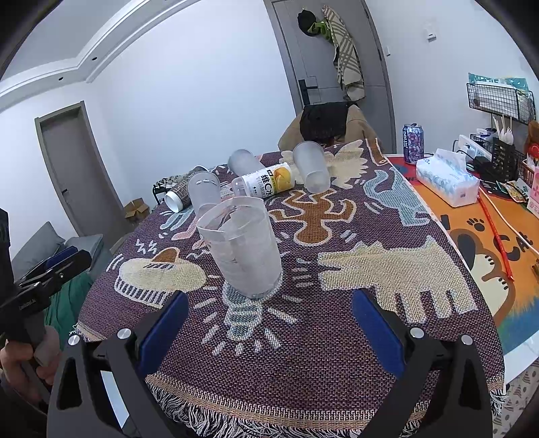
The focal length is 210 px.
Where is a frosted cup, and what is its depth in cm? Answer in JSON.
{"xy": [307, 155], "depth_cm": 46.0}
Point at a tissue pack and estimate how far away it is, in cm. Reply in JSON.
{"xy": [442, 172], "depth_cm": 29.4}
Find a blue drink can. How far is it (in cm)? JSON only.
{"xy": [412, 132], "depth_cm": 41.2}
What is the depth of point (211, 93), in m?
1.59
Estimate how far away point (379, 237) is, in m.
0.27
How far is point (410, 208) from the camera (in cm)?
30.2
